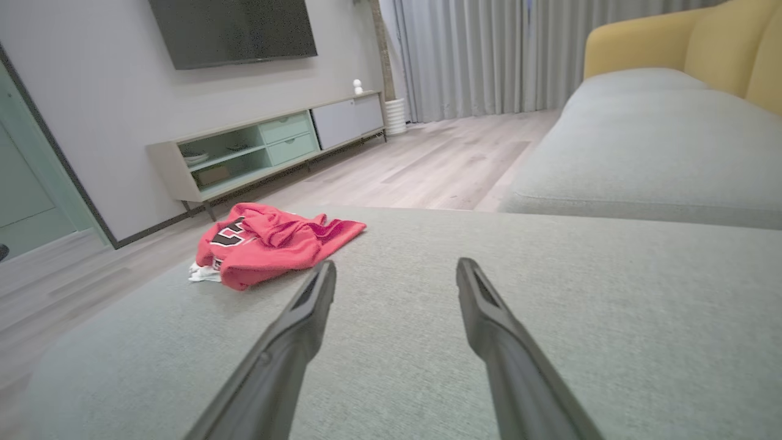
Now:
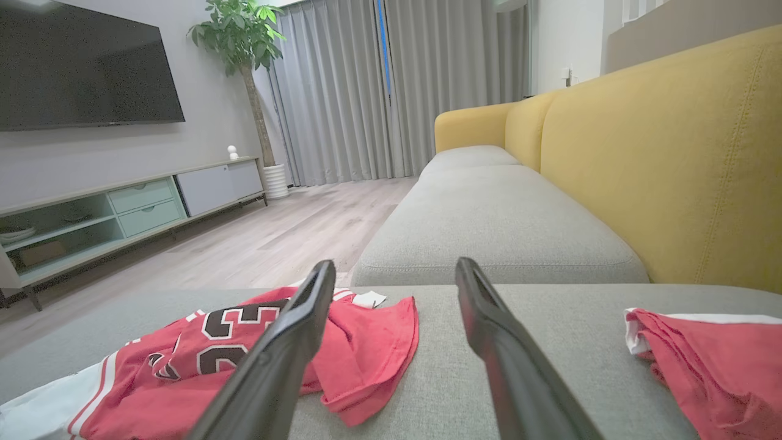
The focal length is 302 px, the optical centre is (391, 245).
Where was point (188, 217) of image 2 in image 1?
[321, 150]
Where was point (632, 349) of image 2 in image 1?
out of view
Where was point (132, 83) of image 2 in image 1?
[274, 18]
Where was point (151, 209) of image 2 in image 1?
[292, 141]
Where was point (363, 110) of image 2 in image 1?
[494, 31]
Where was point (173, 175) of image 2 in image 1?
[309, 109]
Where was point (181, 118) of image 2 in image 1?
[314, 53]
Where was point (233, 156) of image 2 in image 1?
[358, 91]
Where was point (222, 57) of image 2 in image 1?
out of view
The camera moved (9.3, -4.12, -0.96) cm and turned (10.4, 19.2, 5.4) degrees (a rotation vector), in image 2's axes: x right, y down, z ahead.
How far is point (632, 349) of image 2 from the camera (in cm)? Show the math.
Same point in image 1: out of view, so can't triangulate
Depth by eye ≈ 23.7 cm
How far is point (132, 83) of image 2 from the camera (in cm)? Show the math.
Same point in image 1: (274, 18)
Lens distortion: too large to triangulate
Depth by eye ≈ 207.7 cm
